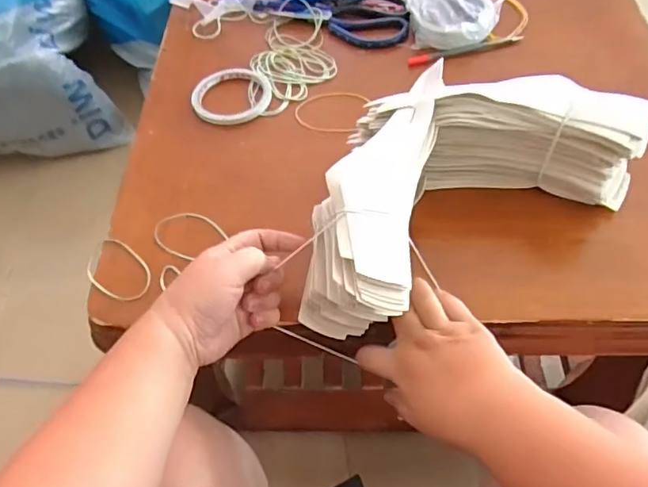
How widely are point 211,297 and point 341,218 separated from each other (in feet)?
0.373

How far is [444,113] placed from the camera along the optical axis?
0.475 metres

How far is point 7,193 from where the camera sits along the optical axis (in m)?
1.107

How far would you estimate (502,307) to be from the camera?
1.562 ft

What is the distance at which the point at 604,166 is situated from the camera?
47.9 cm

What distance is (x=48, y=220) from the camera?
107.2 centimetres

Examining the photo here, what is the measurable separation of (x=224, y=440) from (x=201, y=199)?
0.762ft

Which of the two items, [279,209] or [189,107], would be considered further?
[189,107]

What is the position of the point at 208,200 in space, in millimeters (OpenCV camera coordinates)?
(-118, -44, 543)

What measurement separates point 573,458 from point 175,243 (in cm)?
37.3

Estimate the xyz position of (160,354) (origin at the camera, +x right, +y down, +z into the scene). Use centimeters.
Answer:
(-11.4, 7.7, 37.0)

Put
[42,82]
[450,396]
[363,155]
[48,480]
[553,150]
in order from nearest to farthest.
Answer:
1. [48,480]
2. [450,396]
3. [363,155]
4. [553,150]
5. [42,82]

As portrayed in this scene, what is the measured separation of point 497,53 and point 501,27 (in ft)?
0.152

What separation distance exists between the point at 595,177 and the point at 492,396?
0.241m

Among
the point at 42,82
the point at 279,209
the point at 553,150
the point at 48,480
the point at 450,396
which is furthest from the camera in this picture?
the point at 42,82

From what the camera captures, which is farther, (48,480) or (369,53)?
(369,53)

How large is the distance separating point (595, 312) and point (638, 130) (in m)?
0.155

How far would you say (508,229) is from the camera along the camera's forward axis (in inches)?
20.80

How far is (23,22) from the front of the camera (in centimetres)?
100.9

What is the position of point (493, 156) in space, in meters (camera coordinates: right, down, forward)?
(0.158, -0.082, 0.510)

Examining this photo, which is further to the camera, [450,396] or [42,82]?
[42,82]

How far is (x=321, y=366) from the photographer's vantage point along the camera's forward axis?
80.5cm

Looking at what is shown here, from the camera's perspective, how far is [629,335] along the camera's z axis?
1.565ft
